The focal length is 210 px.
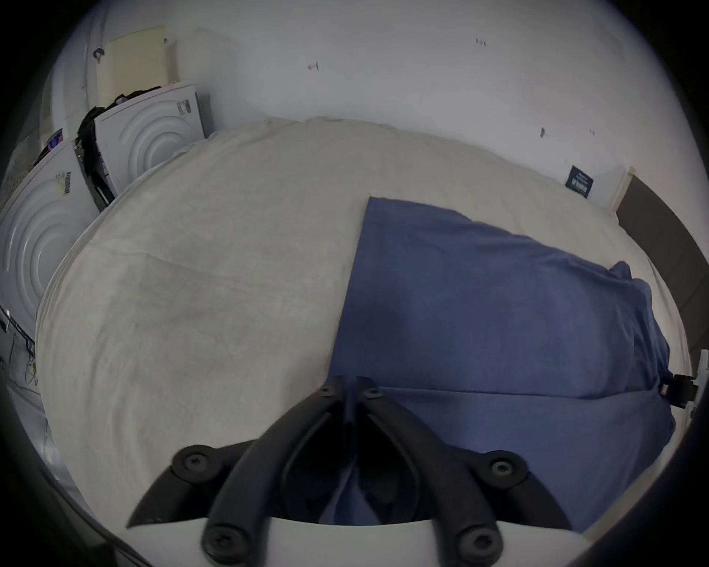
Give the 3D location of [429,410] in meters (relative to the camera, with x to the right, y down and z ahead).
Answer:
(0.044, 0.075, 0.106)

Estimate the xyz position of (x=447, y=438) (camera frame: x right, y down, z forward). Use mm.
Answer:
(54, 91, 95)

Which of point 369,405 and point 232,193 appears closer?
point 369,405

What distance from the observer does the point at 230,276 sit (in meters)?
0.159

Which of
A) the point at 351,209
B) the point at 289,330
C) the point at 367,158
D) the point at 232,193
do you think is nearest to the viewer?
the point at 289,330

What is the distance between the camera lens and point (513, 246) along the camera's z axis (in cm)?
19.5

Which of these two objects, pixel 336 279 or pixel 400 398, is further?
pixel 336 279

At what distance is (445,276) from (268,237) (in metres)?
0.164

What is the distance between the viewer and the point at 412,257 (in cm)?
17.4

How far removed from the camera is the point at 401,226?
0.199 meters

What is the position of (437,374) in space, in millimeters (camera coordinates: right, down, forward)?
(52, 57, 119)

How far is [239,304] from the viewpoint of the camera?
0.143 m

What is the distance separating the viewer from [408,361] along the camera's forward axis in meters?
0.123

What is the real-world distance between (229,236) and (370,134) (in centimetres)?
49.8

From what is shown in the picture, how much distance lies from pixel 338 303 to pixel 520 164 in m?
1.036

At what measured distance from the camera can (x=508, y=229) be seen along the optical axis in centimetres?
22.0

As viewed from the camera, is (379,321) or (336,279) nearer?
(379,321)

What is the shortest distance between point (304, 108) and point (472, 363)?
1.063m

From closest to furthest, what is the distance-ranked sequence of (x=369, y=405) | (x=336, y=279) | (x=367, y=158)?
1. (x=369, y=405)
2. (x=336, y=279)
3. (x=367, y=158)

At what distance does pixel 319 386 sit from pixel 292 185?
249mm

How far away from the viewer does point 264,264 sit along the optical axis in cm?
16.7

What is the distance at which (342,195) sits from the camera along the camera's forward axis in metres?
0.239

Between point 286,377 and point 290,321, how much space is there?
1.50 inches
